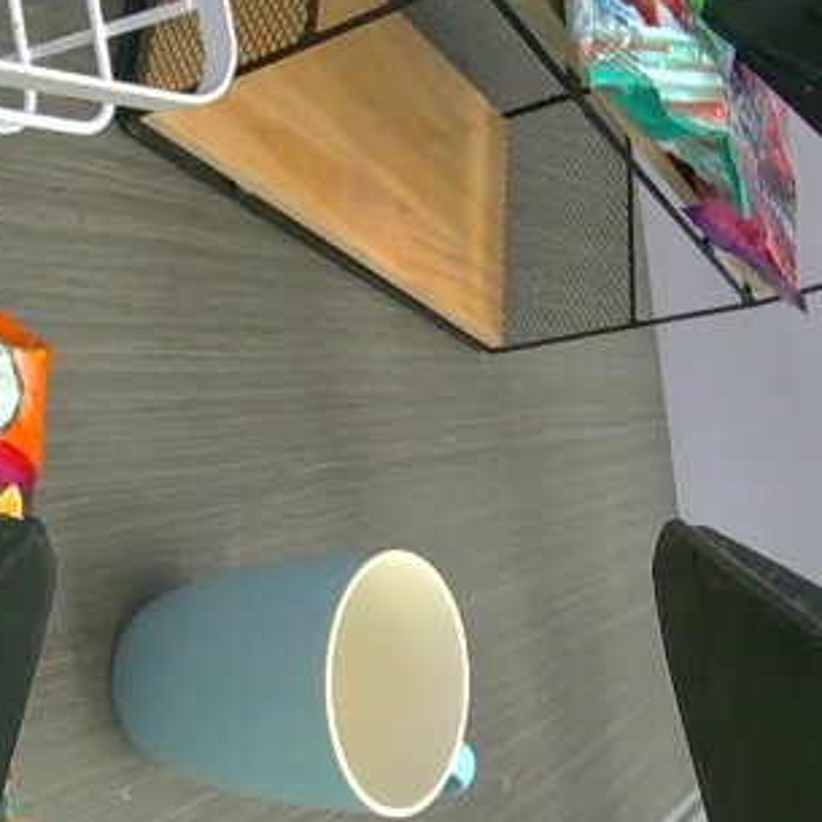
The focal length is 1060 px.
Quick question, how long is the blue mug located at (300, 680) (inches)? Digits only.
4.7
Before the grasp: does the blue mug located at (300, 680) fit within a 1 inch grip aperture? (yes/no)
No
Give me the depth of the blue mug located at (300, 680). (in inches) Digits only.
12.0
